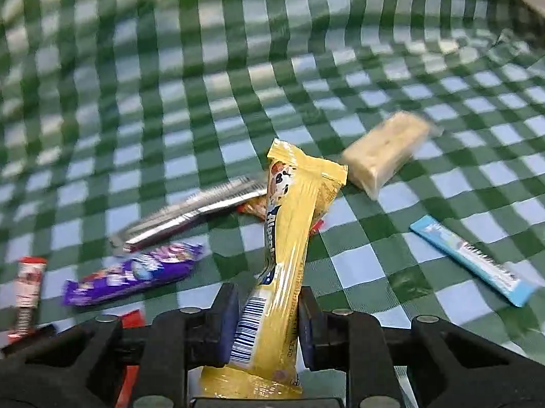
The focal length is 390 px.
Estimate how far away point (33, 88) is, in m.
0.443
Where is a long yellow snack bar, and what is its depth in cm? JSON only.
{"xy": [292, 219], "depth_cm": 14.4}
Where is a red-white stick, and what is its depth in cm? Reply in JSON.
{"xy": [27, 291], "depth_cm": 28.2}
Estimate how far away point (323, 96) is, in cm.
46.2
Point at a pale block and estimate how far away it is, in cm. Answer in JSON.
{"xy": [384, 149], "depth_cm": 32.9}
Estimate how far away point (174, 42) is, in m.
0.480
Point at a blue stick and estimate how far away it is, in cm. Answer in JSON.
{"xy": [471, 261], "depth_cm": 25.0}
